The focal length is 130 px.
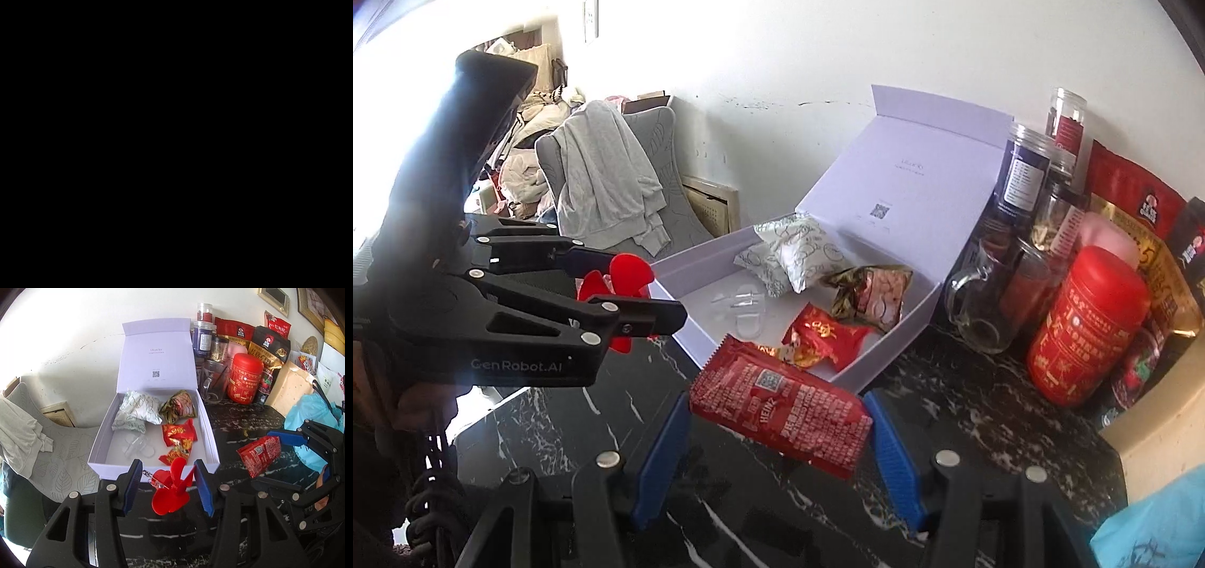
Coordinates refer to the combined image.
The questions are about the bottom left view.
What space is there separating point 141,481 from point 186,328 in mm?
461

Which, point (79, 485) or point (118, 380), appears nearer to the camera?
point (118, 380)

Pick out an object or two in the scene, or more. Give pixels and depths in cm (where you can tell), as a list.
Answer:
- red fan (172, 495)
- open box (101, 454): 24.2 cm

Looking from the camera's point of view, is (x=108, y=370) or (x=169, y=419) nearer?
(x=169, y=419)

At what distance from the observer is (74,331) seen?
0.361 metres

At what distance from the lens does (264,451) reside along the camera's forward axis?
113mm

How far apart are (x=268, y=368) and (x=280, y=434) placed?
0.344 metres

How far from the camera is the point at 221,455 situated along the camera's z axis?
0.264m

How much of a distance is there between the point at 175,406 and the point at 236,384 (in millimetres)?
214

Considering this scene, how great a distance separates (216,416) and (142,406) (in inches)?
8.09

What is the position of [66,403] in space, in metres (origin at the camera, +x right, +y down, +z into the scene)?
(-0.620, -0.138, 0.627)

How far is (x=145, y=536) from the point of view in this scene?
0.158 meters

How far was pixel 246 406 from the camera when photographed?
1.249 ft

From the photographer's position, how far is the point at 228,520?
0.156 feet

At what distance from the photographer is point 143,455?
0.871 feet

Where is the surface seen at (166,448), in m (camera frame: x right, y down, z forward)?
(-0.004, 0.047, 0.277)

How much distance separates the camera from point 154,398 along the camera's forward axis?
0.302 meters

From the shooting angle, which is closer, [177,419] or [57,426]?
[177,419]
